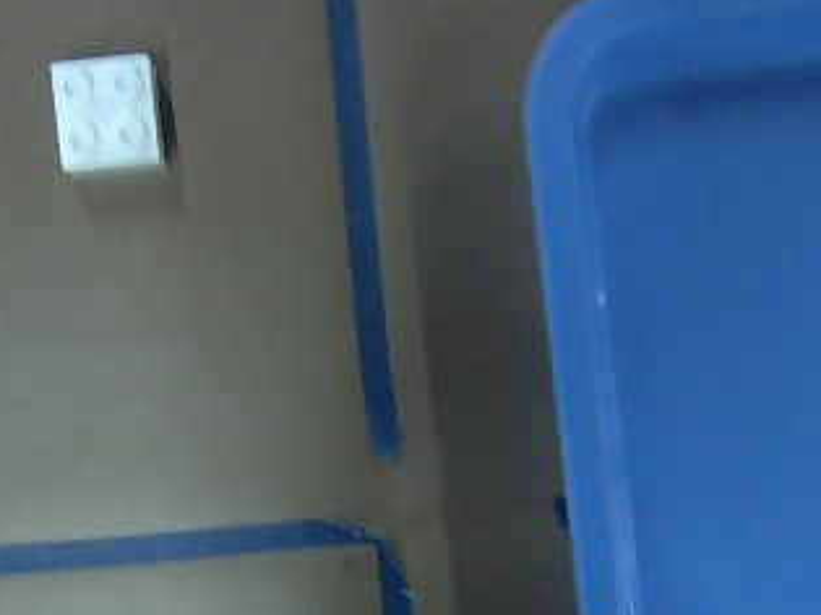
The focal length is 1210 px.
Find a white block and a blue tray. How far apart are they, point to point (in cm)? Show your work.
White block: at (102, 92), depth ≈ 39.1 cm
Blue tray: at (804, 162), depth ≈ 39.4 cm
Offset in the image plane ≈ 22.9 cm
Depth offset = 39.4 - 39.1 = 0.3 cm
Distance = sqrt(offset in the image plane^2 + depth offset^2) = sqrt(22.9^2 + 0.3^2) = 22.9 cm
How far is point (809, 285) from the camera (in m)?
0.398
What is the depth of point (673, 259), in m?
0.399
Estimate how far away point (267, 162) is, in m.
0.404
